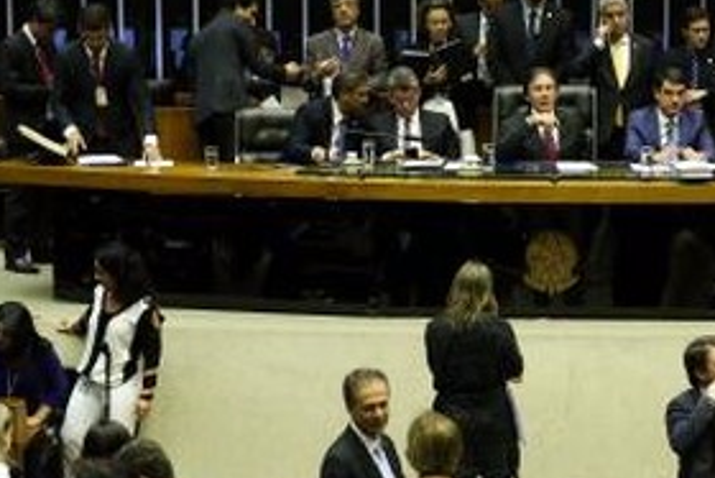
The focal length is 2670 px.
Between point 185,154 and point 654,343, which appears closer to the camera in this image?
point 654,343

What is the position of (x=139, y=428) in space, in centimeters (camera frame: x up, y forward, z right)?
(-86, 1227, -100)

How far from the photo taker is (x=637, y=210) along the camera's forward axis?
44.1 ft

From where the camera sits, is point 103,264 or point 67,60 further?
point 67,60

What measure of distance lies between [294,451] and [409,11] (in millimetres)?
6380

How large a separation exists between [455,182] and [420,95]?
143 centimetres

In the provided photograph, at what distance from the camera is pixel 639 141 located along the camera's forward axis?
14.0 metres

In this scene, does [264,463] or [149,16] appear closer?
[264,463]

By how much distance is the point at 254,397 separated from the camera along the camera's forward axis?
13.0 metres

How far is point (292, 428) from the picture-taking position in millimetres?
12851

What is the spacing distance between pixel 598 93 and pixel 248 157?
7.10 feet

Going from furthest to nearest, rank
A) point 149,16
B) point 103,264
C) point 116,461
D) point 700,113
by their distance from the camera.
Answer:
1. point 149,16
2. point 700,113
3. point 103,264
4. point 116,461

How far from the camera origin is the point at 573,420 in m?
12.8

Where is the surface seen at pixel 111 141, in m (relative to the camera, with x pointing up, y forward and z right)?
(0.54, 15.08, -1.37)

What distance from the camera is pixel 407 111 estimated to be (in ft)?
46.0

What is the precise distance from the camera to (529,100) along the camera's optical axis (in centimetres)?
1391

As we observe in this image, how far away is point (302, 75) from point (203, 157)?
818 mm

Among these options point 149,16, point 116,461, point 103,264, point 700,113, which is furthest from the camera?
point 149,16

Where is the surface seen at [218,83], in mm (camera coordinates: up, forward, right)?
(902, 15623, -804)

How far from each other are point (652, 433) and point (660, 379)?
289mm

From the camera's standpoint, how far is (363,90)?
14.0 metres

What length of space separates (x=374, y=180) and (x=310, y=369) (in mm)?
1004

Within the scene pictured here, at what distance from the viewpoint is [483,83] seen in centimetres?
1560
